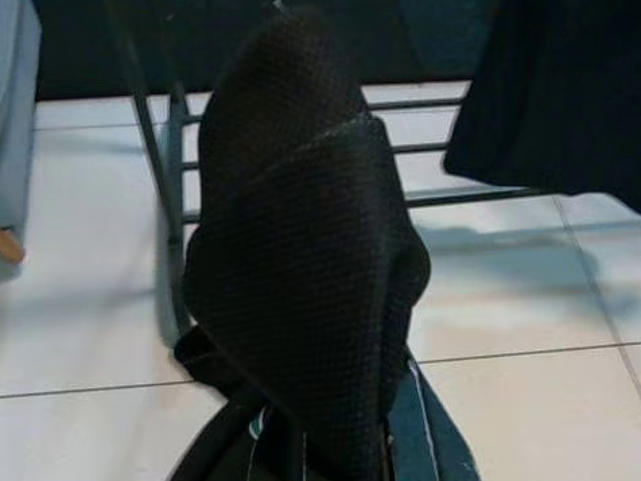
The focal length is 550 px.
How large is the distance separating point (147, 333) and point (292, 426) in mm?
787

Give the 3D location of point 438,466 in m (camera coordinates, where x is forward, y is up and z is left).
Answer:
(0.069, -0.029, -0.015)

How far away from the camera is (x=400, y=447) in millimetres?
69

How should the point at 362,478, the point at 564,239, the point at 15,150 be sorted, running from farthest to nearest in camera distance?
the point at 564,239
the point at 15,150
the point at 362,478

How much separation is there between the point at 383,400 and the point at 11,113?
0.826 meters

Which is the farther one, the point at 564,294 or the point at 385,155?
the point at 564,294

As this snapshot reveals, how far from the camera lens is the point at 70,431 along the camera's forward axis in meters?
0.716

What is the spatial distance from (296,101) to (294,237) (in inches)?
0.70

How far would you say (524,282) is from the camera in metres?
0.918

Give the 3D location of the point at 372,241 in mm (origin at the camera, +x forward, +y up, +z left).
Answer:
(64, 0, -6)

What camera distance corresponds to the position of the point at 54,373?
29.96 inches

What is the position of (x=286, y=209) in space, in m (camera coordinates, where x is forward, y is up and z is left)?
(0.066, 0.004, 0.004)

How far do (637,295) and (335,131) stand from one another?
1017mm

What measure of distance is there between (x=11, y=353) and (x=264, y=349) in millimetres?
848

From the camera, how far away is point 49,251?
867 millimetres

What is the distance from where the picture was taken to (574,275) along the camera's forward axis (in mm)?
936

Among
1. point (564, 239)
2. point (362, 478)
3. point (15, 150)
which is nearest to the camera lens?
point (362, 478)

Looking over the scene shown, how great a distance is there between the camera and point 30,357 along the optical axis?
772mm

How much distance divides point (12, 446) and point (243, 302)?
0.795 m

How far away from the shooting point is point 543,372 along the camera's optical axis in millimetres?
831

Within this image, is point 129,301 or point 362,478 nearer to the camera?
point 362,478

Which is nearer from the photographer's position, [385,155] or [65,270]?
[385,155]

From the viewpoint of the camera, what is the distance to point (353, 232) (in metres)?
0.064
